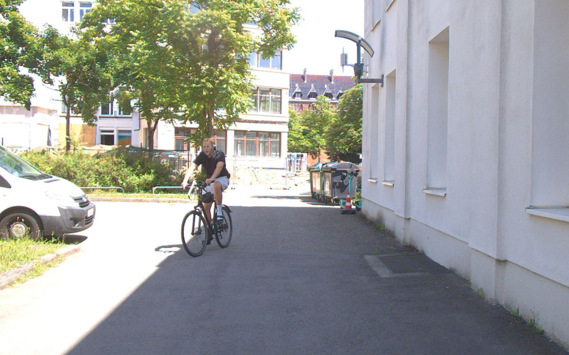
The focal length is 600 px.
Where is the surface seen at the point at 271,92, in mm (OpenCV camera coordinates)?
(-1310, -8059, 59424)

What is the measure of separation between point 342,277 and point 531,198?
117 inches

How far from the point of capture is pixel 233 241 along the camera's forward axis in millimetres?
10752

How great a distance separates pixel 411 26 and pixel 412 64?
0.64m

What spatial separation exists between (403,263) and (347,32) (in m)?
6.36

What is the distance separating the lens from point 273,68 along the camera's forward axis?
59.7 metres

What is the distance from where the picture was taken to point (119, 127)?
59.3m

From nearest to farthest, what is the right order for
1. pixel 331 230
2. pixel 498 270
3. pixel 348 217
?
1. pixel 498 270
2. pixel 331 230
3. pixel 348 217

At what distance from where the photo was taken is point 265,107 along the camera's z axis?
64.2 meters

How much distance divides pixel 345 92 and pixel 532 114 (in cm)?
6822

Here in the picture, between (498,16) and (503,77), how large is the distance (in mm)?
650

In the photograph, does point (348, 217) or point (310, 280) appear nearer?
point (310, 280)

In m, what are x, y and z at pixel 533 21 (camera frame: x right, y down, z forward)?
(2.34, -1.40, 5.45)

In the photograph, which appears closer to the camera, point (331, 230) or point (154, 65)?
point (331, 230)

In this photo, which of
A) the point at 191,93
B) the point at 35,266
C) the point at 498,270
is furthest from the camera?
the point at 191,93

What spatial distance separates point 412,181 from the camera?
10.5 m

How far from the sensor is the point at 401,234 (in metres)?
11.0

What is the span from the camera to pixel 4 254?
866 cm

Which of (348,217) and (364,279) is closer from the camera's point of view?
(364,279)

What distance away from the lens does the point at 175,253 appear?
985 centimetres

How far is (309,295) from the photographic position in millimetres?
6931

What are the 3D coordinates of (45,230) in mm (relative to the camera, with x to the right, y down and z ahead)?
(-4042, 854, 10359)

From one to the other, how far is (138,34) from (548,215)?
23673 millimetres
